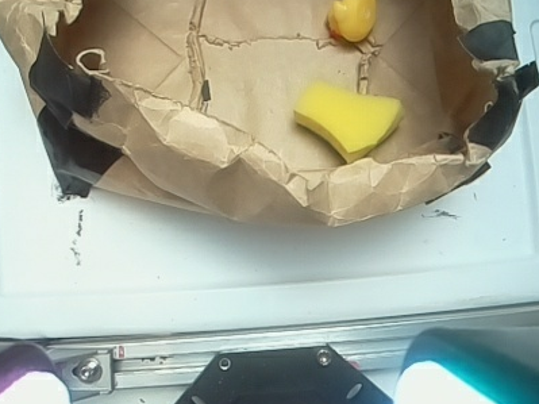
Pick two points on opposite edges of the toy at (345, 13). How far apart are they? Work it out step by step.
Actual size ≈ 3.1 cm
Endpoints: (328, 13), (376, 13)
Size in pixels = 376 − 328 = 48 px
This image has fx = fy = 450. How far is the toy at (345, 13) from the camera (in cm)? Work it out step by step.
Distance from the camera = focal length × actual size ÷ size in pixels = 450 × 3.1 ÷ 48 = 29.1 cm
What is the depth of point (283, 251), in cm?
30.6
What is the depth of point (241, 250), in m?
0.306
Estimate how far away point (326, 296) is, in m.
0.303
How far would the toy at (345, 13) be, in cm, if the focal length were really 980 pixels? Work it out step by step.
Distance from the camera = focal length × actual size ÷ size in pixels = 980 × 3.1 ÷ 48 = 63.3 cm
